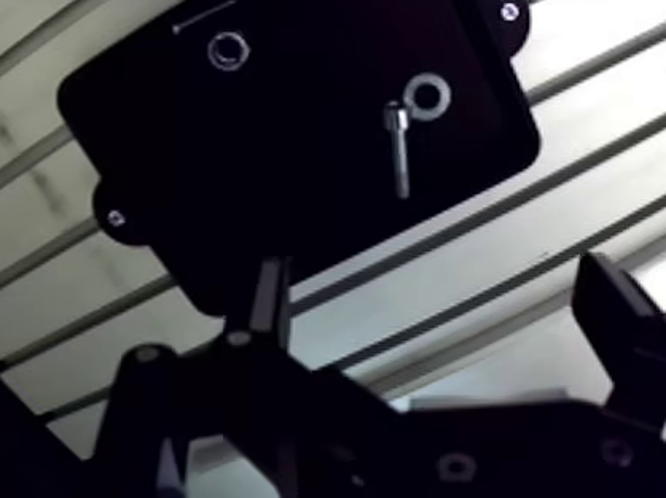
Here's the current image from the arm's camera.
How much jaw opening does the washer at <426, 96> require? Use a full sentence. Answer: Side to side, the width of the washer at <426, 96> is about 0.023 m.
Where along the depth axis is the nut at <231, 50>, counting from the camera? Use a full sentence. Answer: The camera is separated from the nut at <231, 50> by 0.273 m.
